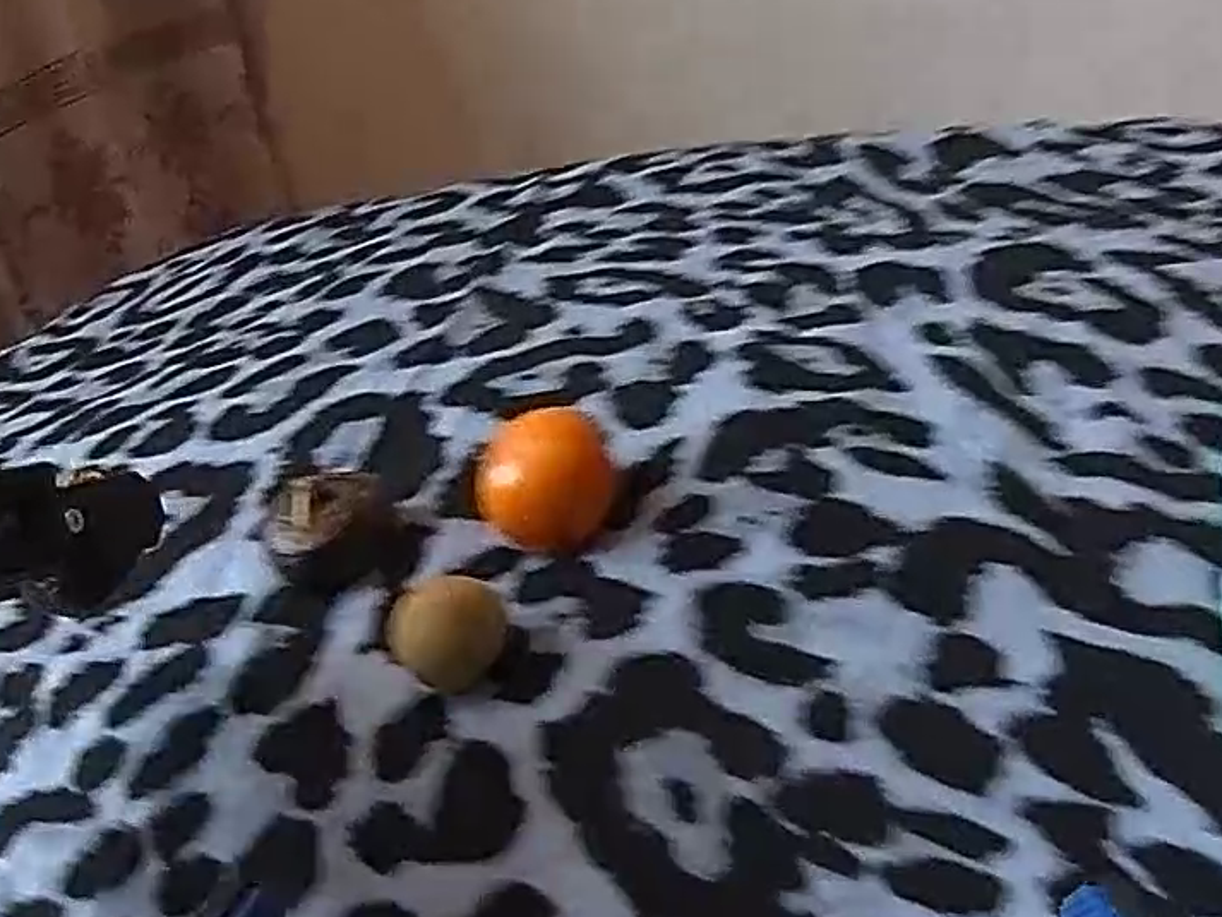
<question>Which way, left or right, should you tell someone standing in front of the camera and facing it to turn so the chestnut is straight ahead?</question>
<answer>Right.</answer>
<question>Suppose you trimmed away the right half of the picture. Would most of the chestnut remain?</question>
<answer>Yes.</answer>
